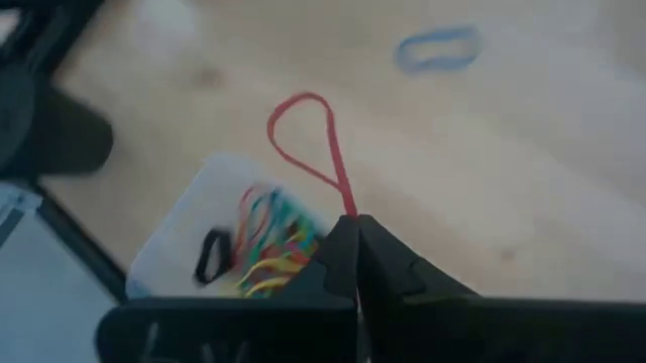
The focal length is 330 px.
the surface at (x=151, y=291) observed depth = 13.2 inches
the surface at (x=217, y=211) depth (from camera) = 13.1 inches
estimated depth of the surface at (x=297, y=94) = 13.1 inches
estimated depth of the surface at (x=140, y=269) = 13.5 inches
